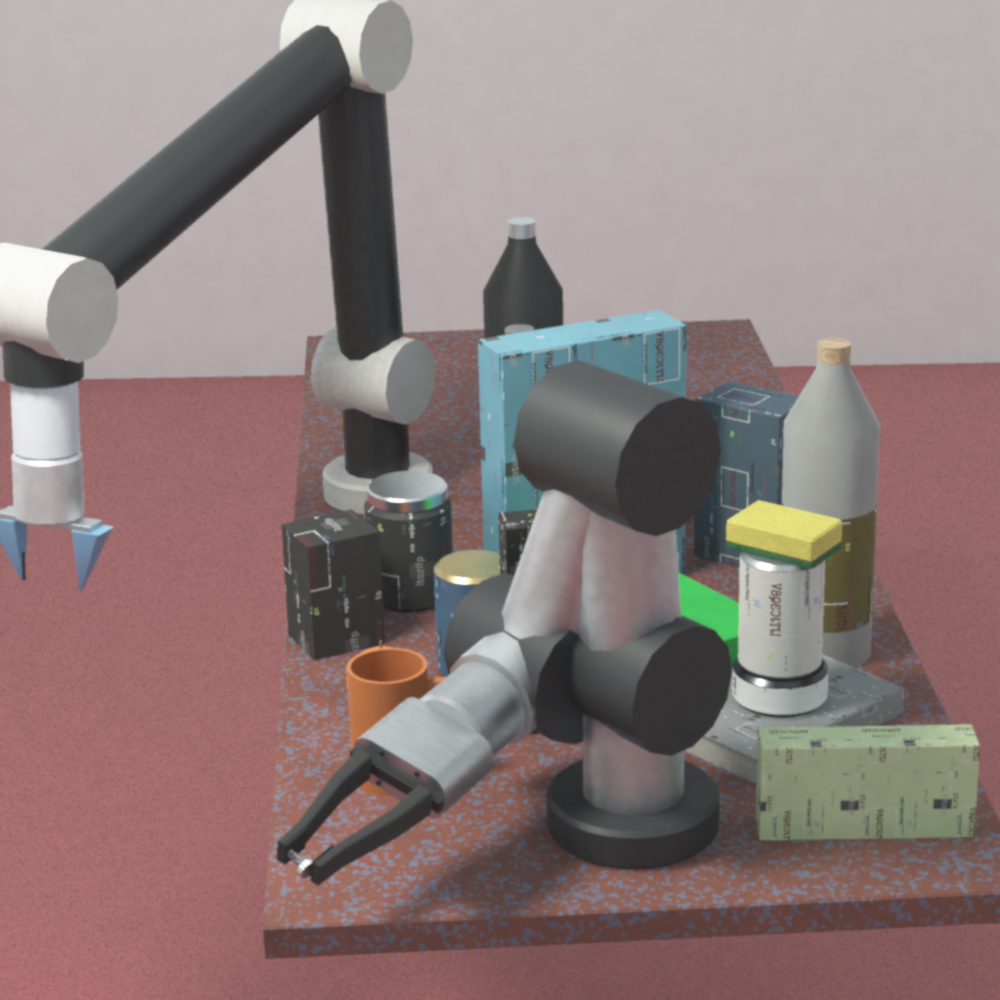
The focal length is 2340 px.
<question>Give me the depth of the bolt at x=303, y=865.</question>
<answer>171 centimetres.</answer>
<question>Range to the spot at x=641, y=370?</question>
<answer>231 centimetres.</answer>
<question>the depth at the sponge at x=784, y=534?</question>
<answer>201 centimetres.</answer>
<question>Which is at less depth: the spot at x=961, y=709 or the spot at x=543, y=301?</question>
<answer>The spot at x=543, y=301.</answer>
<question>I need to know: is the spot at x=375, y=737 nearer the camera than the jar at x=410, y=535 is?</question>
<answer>Yes.</answer>
